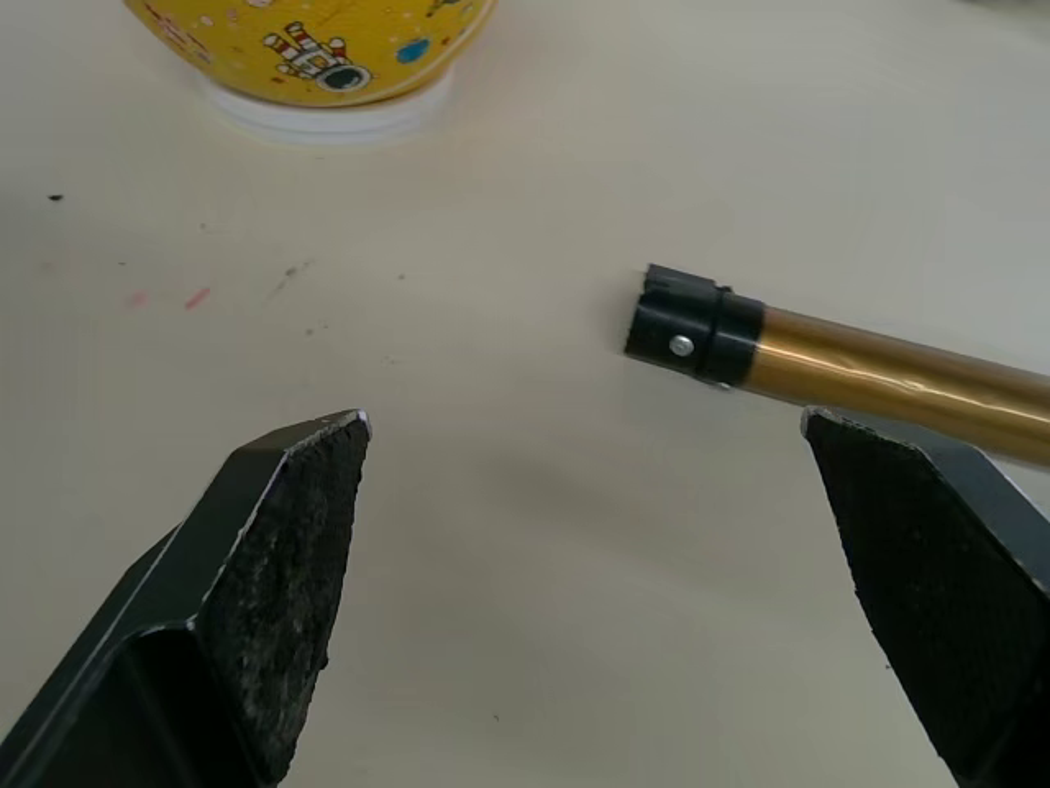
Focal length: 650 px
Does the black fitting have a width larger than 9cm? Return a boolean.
false
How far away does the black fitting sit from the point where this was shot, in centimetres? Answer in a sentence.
The depth is 20.2cm.
